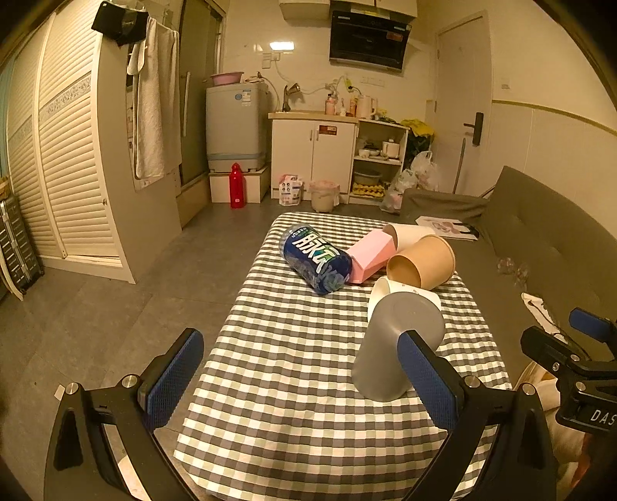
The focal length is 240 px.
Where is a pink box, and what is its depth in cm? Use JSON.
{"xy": [376, 247], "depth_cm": 36.6}
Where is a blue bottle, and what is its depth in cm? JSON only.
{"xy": [320, 263], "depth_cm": 31.3}
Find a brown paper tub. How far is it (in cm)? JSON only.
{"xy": [425, 265], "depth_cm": 30.6}
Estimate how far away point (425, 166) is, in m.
1.84
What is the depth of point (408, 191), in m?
1.16
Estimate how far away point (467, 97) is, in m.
1.15
